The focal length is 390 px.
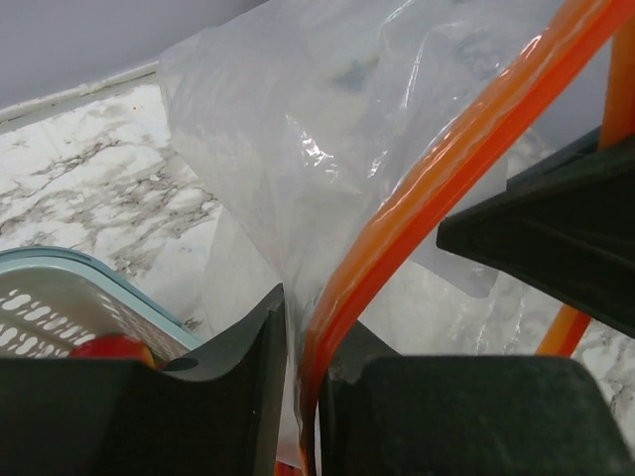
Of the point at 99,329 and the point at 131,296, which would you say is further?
the point at 99,329

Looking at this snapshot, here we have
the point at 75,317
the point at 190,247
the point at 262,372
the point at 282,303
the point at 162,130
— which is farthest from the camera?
the point at 162,130

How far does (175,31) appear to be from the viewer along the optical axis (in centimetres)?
53.2

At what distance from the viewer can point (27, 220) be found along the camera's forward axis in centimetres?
41.3

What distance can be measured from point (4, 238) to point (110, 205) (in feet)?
0.348

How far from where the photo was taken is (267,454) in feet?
0.284

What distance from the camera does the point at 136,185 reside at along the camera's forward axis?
45.0cm

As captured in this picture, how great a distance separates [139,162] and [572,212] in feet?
1.514

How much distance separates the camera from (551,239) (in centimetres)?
13.3

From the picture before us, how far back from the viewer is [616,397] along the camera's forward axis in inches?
16.75

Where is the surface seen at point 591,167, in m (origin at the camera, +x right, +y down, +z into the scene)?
(0.079, -0.022, 0.113)

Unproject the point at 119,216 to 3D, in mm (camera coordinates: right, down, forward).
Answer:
(-225, -30, 431)

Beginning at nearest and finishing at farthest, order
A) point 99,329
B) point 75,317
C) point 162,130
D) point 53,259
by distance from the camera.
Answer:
point 53,259 → point 75,317 → point 99,329 → point 162,130

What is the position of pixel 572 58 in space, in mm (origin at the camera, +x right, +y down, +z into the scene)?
(54, -39, 82)

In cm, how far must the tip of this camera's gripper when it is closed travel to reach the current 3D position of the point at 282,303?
3.0

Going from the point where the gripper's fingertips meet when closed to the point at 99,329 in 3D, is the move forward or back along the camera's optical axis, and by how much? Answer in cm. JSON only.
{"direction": "forward", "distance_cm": 17.1}

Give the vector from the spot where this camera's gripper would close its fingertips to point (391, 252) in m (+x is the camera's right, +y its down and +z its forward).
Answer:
(0.024, -0.016, -0.053)

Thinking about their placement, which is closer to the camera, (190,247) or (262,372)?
(262,372)

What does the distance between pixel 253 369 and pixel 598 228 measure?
116mm

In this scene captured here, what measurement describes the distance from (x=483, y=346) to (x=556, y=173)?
13.72 inches

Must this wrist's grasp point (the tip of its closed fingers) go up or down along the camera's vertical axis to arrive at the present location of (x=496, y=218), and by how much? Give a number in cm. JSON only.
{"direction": "up", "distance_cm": 2.7}

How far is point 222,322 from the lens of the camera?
1.304 ft

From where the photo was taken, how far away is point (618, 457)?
0.095 feet

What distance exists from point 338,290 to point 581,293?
0.304 ft

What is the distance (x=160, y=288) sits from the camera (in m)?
0.403

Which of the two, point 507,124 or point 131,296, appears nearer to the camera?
point 507,124

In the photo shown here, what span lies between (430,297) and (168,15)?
49.2 cm
